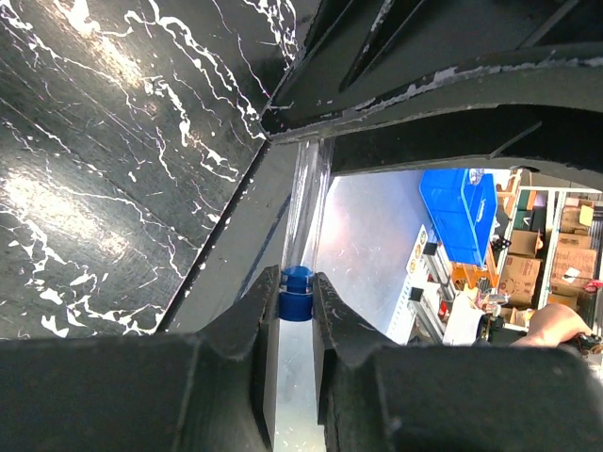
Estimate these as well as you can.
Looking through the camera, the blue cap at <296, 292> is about 12.8 cm away.
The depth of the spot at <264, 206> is 39.5 cm.
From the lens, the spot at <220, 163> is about 34.5 cm away.
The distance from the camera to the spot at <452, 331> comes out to 103.2 cm.
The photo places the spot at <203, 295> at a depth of 34.3 cm.
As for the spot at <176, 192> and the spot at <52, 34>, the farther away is the spot at <176, 192>.
